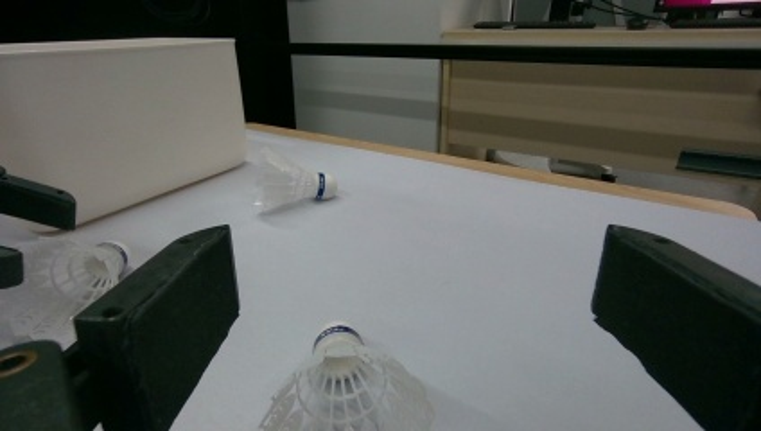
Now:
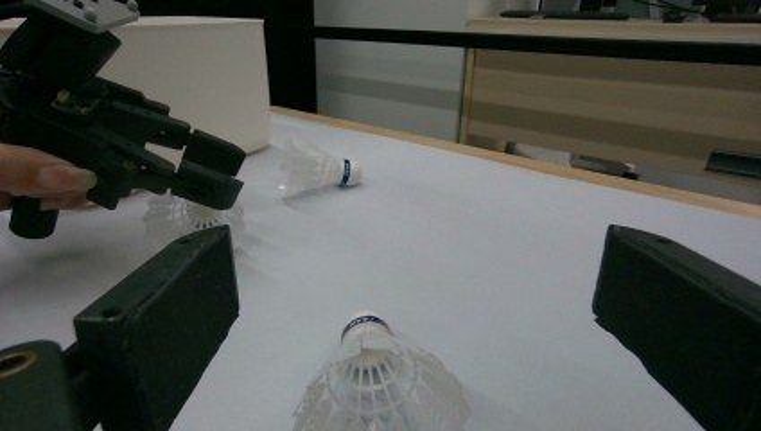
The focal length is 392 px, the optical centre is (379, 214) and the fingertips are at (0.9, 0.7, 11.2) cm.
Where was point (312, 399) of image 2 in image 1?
[280, 411]
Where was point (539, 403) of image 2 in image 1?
[514, 404]
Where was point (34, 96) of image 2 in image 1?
out of view
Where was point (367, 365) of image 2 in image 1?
[339, 375]
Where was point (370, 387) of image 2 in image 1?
[342, 396]
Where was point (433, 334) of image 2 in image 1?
[407, 342]
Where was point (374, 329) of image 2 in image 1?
[343, 339]
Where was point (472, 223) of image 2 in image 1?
[449, 231]
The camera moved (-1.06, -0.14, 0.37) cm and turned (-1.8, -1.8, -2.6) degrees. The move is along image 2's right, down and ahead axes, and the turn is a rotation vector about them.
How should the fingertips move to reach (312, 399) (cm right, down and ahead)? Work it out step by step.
Same point in image 1: (280, 411)
Lens distortion: small
Corrected for the turn = (280, 411) rotated by (1.8, 1.8, 2.6) degrees = (286, 390)
Parallax in x = 286 - 312 = -26 px
Pixels from centre = 286 - 379 = -93 px
Depth = (focal length × move right - pixels from centre × move ahead) / parallax = (392 × (-1.06) - (-93) × 0.37) / (-26) = (-415.52 - (-34.41)) / (-26) = -381.11 / (-26) = 14.7 cm
Right of the camera = (x - centre x) × depth / focal length = (312 - 379) × 14.7 / 392 = -2.5 cm
Down from the camera = (y - centre y) × depth / focal length = (399 - 214) × 14.7 / 392 = 6.9 cm
From the fingertips = (right, down, depth) - fingertips = (-2.5, 6.9, 14.7) - (0.9, 0.7, 11.2) = (-3.4, 6.2, 3.5) cm
Would closing now pinch that exact spot? no
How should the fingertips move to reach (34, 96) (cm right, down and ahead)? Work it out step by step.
Same point in image 1: out of view, so can't triangulate
Depth by eye ≈ 20.7 cm
Right of the camera ≈ -18.4 cm
Down from the camera ≈ -6.4 cm
From the fingertips = (right, down, depth) - fingertips = (-18.4, -6.4, 20.7) - (0.9, 0.7, 11.2) = (-19.3, -7.1, 9.5) cm
Would closing now pinch that exact spot? no
